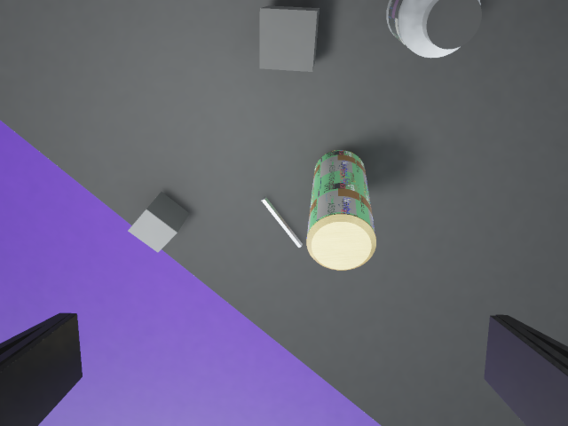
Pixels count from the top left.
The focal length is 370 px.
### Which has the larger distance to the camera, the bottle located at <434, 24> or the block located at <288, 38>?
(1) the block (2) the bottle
1

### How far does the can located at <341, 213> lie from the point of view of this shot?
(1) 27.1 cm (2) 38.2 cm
1

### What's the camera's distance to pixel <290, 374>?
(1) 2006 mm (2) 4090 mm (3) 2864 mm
1

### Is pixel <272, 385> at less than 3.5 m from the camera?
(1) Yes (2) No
1

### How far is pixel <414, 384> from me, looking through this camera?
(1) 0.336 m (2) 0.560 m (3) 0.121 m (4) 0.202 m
2

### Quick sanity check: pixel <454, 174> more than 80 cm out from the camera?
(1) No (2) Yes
1

